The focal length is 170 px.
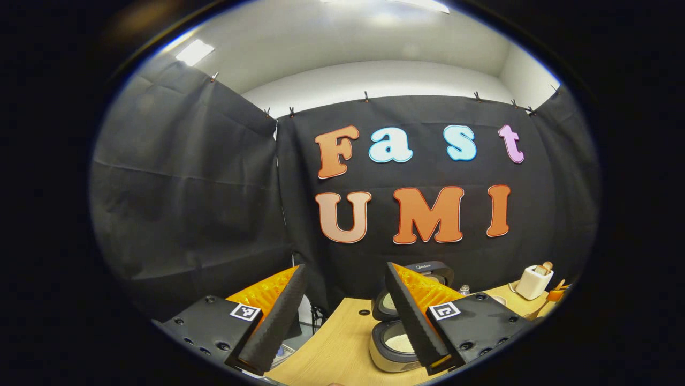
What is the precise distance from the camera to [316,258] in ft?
3.19

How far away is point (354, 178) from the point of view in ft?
2.87

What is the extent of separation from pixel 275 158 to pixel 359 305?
1102mm

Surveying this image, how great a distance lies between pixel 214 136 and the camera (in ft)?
1.91

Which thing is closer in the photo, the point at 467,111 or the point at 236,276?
the point at 236,276

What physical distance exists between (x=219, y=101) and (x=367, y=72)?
3.528 ft

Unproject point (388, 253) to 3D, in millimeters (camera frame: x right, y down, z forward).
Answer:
(227, 333, 778)

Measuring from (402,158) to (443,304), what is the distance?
0.83m

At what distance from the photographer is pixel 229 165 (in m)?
0.67

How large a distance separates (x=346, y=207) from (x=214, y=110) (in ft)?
2.97

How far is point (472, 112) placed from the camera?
70.3 cm

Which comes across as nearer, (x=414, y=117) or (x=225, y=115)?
(x=225, y=115)

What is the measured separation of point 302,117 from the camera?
105.2 centimetres

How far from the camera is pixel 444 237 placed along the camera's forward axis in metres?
0.69

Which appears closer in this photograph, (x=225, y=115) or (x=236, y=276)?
(x=236, y=276)

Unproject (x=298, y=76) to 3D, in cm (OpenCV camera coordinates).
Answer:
(-41.4, -126.0, 120.9)

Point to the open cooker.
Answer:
(393, 346)

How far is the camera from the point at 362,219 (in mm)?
836
